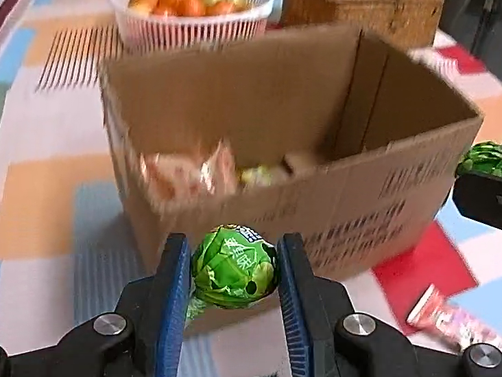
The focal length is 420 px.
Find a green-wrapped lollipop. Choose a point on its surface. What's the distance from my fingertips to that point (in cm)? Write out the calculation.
Where the fingertips would meet: pixel (232, 248), depth ≈ 13.1 cm
Green-wrapped lollipop: pixel (234, 270), depth ≈ 11.0 cm
Forward = object depth - fingertip depth = 11.0 - 13.1 = -2.1 cm
Right of the fingertips ≈ 0.1 cm
Down from the fingertips ≈ 0.1 cm
Distance = √(forward² + right² + down²) = √((-2.1)² + 0.1² + 0.1²) = 2.1 cm
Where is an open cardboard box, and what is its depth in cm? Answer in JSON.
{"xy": [306, 214], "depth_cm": 22.7}
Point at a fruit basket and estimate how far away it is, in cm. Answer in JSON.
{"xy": [193, 8], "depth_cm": 56.4}
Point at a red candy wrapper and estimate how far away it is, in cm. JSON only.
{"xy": [464, 327], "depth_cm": 27.4}
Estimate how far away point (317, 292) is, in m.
0.091
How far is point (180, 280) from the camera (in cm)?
9.9
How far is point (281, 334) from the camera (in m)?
0.288
